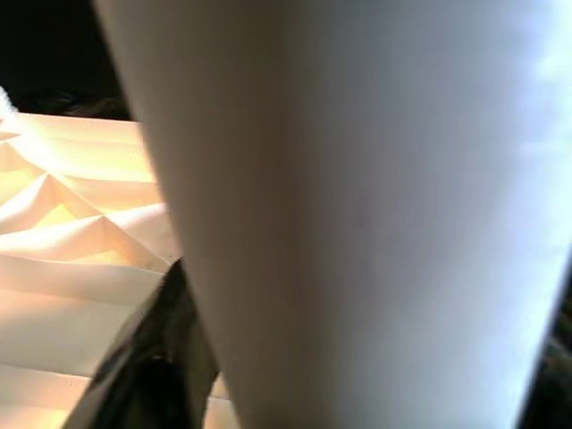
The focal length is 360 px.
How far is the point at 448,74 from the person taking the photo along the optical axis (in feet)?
0.155

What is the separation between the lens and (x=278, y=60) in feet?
0.153

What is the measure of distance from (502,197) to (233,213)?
41 mm

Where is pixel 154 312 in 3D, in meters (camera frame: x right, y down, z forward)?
(-0.024, 0.019, 0.065)

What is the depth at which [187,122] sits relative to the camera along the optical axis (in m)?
0.055

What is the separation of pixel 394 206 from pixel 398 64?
19 mm

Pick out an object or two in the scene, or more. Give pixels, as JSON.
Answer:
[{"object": "ribbed underside", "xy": [63, 224]}]

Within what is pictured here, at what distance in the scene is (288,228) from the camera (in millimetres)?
54

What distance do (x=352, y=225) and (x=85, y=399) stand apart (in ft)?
0.176

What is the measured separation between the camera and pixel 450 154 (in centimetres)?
5.0

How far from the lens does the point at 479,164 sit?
0.168ft

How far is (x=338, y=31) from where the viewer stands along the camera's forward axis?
44mm

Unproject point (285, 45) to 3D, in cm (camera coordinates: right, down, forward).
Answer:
(0.0, -2.1, 4.6)

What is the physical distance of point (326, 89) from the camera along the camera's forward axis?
1.87 inches
